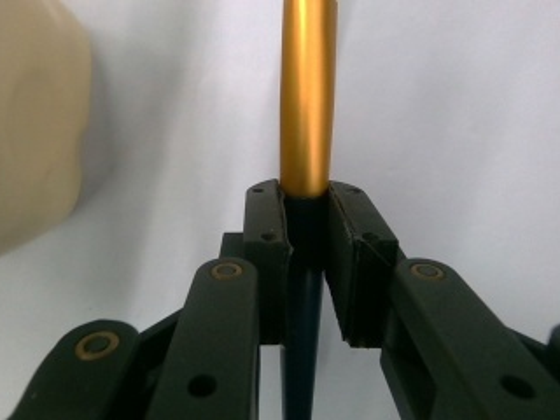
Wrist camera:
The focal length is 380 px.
Does the brush at 307,97 fall at a range of less than 100 mm from the camera? yes
Answer this for the image: pixel 14,219 closer to the camera than pixel 214,315? no
If you measured straight from pixel 14,219 to the brush at 307,97 with a ruler, what would you get (mm)? roughly 78 mm
